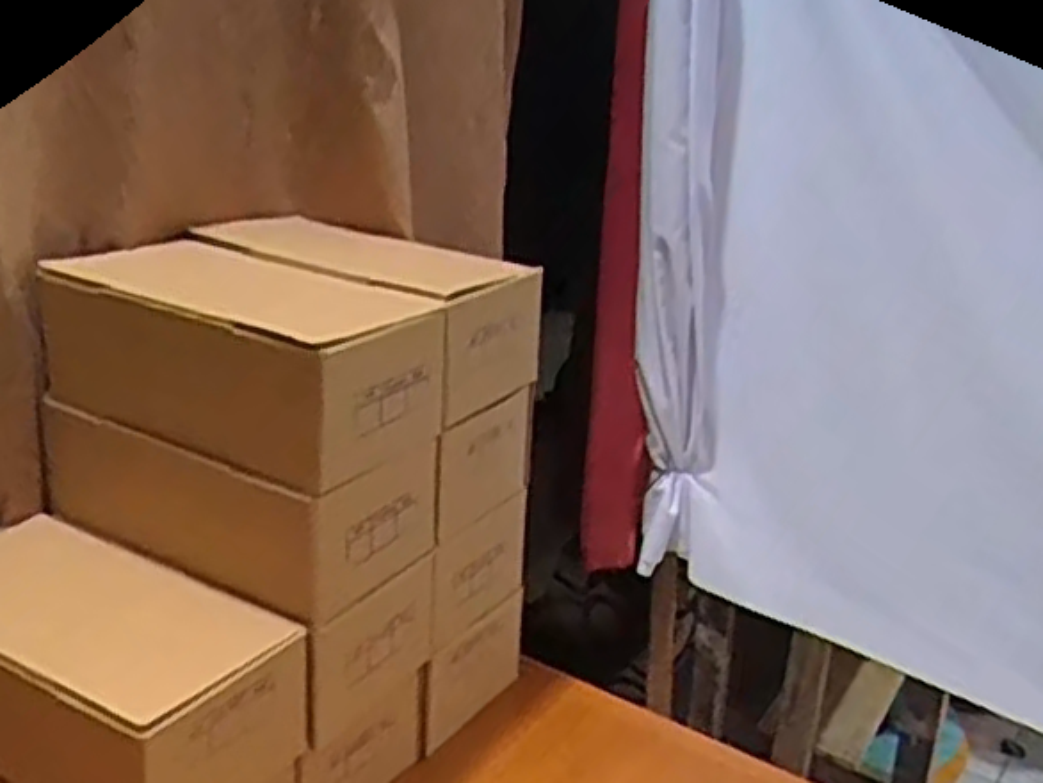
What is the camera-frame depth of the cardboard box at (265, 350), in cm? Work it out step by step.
Edges: (40, 314), (441, 414)
True span across the view ≈ 30.0 cm
Span in the image = √((441 - 40)² + (414 - 314)²) = 413 px
Focal length ≈ 1090 px
Distance from the camera = focal length · true span / span in the image = 1090 · 30.0 / 413 = 79.2 cm
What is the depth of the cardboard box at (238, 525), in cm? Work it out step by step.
Edges: (48, 495), (433, 542)
True span across the view ≈ 29.3 cm
Span in the image = √((433 - 48)² + (542 - 495)²) = 388 px
Distance from the camera = focal length · true span / span in the image = 1090 · 29.3 / 388 = 82.3 cm
